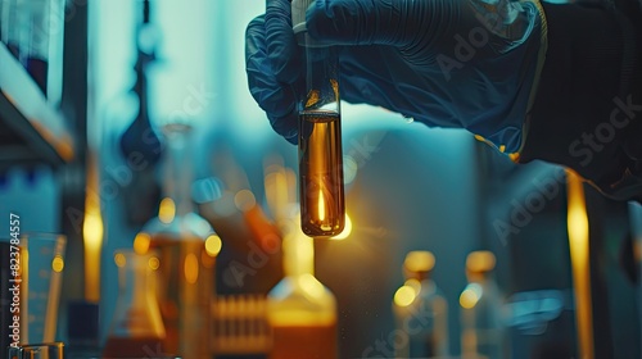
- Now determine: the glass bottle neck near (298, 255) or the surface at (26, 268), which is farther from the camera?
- My answer is the glass bottle neck near (298, 255).
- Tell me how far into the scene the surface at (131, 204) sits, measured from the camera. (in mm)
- It's roughly 1630mm from the lens.
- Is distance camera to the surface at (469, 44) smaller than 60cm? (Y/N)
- N.
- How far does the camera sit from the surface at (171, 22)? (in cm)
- 163.6cm or so.
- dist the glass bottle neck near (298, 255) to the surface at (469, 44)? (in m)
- About 0.439m.
